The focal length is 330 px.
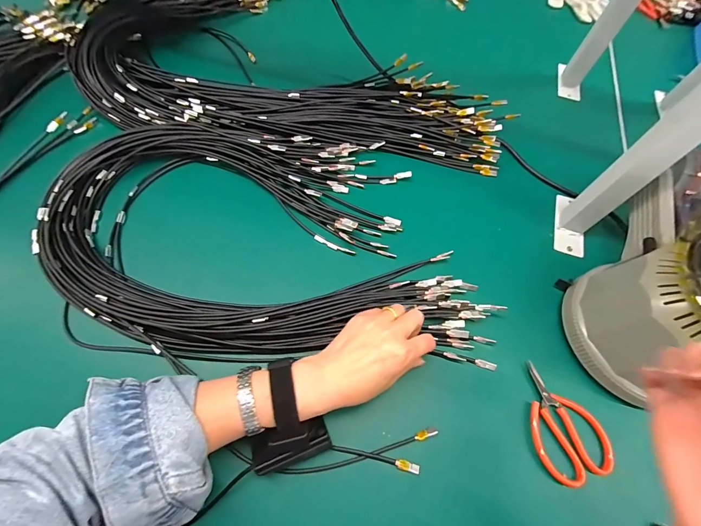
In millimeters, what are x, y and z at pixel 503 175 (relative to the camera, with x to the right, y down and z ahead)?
(233, -133, 507)

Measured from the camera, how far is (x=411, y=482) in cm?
37.4

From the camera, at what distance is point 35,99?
538 millimetres

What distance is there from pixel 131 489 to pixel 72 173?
0.40 metres

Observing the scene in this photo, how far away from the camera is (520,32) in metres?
0.70

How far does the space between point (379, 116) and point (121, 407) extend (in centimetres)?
49.2

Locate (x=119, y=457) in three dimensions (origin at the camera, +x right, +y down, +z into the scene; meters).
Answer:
(-0.167, 0.140, 0.239)

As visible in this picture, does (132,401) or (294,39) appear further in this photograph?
(294,39)

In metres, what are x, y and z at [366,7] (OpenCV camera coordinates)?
(0.034, -0.531, 0.692)

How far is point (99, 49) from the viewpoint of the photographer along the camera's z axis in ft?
1.66

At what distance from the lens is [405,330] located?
1.060ft

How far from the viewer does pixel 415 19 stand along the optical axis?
70.0 cm

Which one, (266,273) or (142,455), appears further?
(266,273)

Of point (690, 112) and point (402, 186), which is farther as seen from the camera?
point (402, 186)

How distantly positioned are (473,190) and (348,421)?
0.36 meters

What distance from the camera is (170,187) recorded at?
0.47 m

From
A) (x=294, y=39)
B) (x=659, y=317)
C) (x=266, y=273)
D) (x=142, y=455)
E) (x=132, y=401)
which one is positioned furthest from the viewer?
(x=294, y=39)

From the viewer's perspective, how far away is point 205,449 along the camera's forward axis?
0.903 feet

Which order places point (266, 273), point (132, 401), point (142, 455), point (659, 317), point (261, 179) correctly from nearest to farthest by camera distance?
1. point (142, 455)
2. point (132, 401)
3. point (659, 317)
4. point (261, 179)
5. point (266, 273)

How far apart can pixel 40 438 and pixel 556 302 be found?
51.8 centimetres

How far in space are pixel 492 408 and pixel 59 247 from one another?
534 millimetres

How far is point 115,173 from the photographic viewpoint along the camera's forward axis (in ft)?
1.51

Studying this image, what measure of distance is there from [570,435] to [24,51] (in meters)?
0.94
